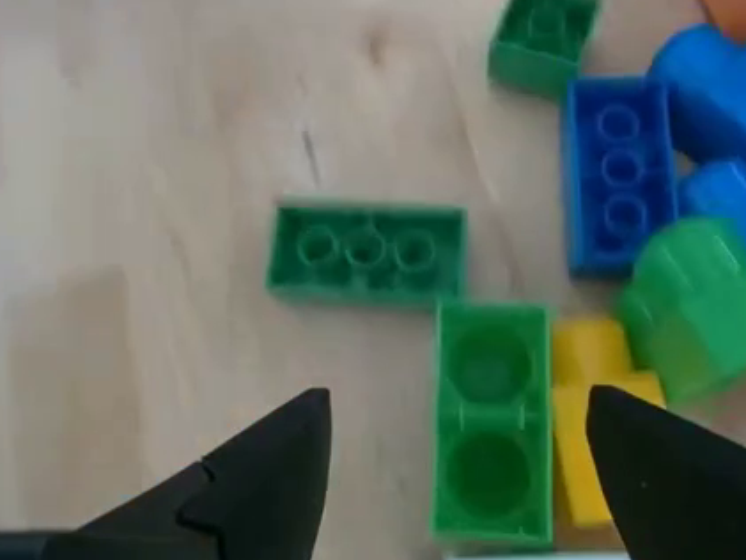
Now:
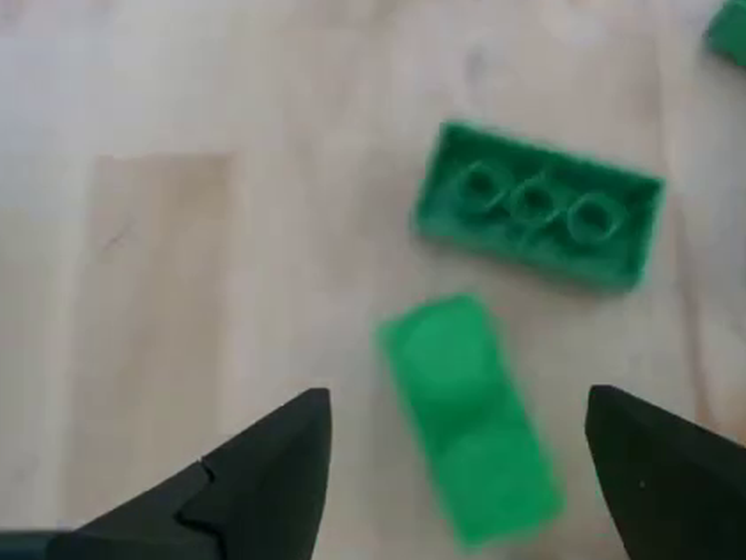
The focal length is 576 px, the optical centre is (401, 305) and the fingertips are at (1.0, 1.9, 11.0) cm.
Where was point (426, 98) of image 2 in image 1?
[268, 181]
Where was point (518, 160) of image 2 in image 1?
[346, 218]
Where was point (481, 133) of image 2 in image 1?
[308, 205]
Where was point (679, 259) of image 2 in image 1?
[506, 269]
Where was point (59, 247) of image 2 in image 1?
out of view
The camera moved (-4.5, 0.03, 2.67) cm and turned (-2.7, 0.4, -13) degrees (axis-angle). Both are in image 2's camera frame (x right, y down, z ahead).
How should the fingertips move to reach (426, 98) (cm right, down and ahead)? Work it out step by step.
In image 1: (268, 181)
Lens distortion: small
Without the rotation = (268, 181) rotated by (2.7, -0.4, 13) degrees = (297, 125)
Shift in x = 297 - 426 = -129 px
Pixels from centre = 297 - 401 = -104 px
Depth = (focal length * move right - pixels from centre * move ahead) / shift = (576 * (-4.5) - (-104) * 2.67) / (-129) = (-2592 - (-277.68)) / (-129) = -2314.32 / (-129) = 17.9 cm
Right of the camera = (x - centre x) * depth / focal length = (426 - 401) * 17.9 / 576 = 0.8 cm
Down from the camera = (y - centre y) * depth / focal length = (98 - 305) * 17.9 / 576 = -6.4 cm
From the fingertips = (right, down, depth) - fingertips = (0.8, -6.4, 17.9) - (1.0, 1.9, 11.0) = (-0.2, -8.3, 6.9) cm
If I closed now, would that point be between the fingertips? no
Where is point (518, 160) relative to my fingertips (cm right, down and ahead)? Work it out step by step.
In image 1: (346, 218)
Lens distortion: small
Without the rotation = (346, 218) rotated by (2.7, -0.4, 13) degrees = (366, 179)
Shift in x = 366 - 518 = -152 px
Pixels from centre = 366 - 401 = -35 px
Depth = (focal length * move right - pixels from centre * move ahead) / shift = (576 * (-4.5) - (-35) * 2.67) / (-152) = (-2592 - (-93.45)) / (-152) = -2498.55 / (-152) = 16.4 cm
Right of the camera = (x - centre x) * depth / focal length = (518 - 401) * 16.4 / 576 = 3.3 cm
Down from the camera = (y - centre y) * depth / focal length = (160 - 305) * 16.4 / 576 = -4.1 cm
From the fingertips = (right, down, depth) - fingertips = (3.3, -4.1, 16.4) - (1.0, 1.9, 11.0) = (2.3, -6.0, 5.4) cm
If I closed now, would that point be between the fingertips? no
